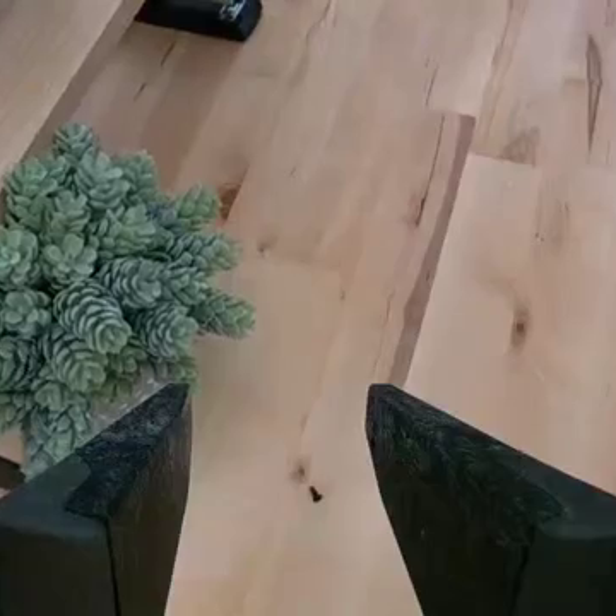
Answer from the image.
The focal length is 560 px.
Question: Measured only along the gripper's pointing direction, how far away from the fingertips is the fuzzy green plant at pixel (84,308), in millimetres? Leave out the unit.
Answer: 82

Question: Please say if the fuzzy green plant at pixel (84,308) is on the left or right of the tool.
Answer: left

